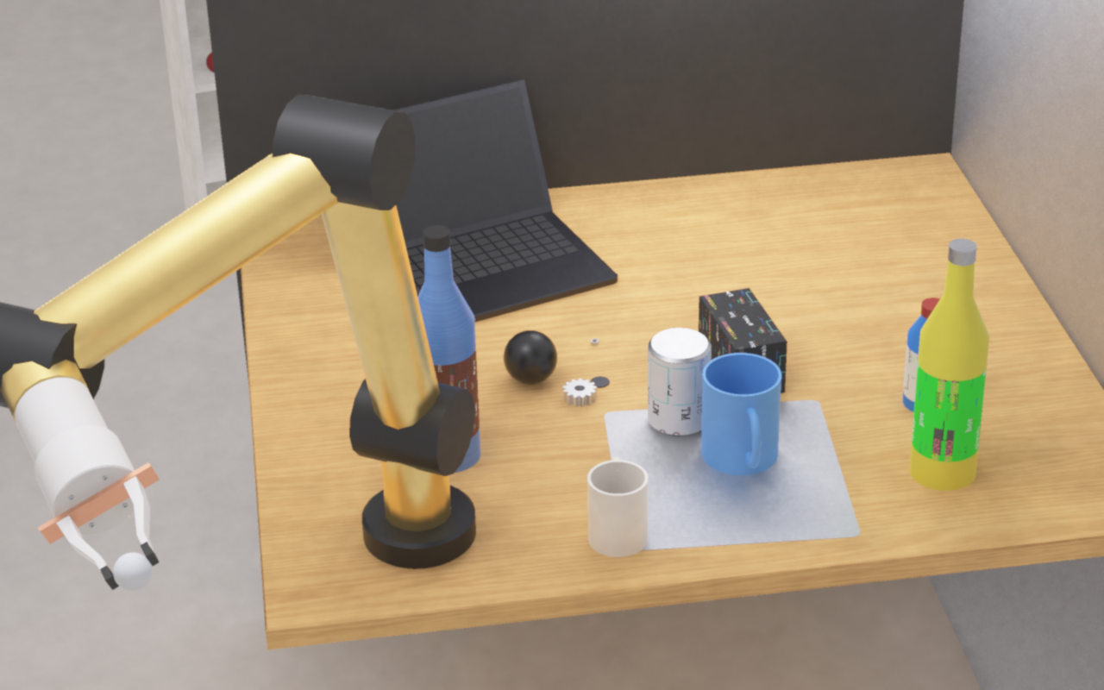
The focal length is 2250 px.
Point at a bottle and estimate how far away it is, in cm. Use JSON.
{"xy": [950, 380], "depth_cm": 248.8}
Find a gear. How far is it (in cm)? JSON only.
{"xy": [580, 392], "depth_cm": 272.6}
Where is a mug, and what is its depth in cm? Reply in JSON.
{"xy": [740, 413], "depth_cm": 255.4}
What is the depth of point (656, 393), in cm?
264.6
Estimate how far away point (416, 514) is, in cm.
245.4
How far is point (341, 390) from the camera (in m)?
2.77
